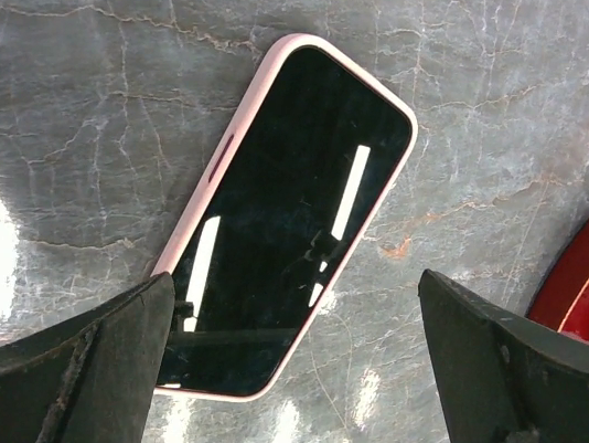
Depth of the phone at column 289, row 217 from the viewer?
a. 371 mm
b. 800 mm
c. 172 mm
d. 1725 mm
c. 172 mm
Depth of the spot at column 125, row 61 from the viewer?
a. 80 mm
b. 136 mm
b. 136 mm
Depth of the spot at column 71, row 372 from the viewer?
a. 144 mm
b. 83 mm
b. 83 mm
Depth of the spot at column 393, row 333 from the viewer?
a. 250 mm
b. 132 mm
a. 250 mm
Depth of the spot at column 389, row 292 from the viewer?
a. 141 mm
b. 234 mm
b. 234 mm
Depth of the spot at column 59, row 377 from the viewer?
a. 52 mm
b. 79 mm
b. 79 mm
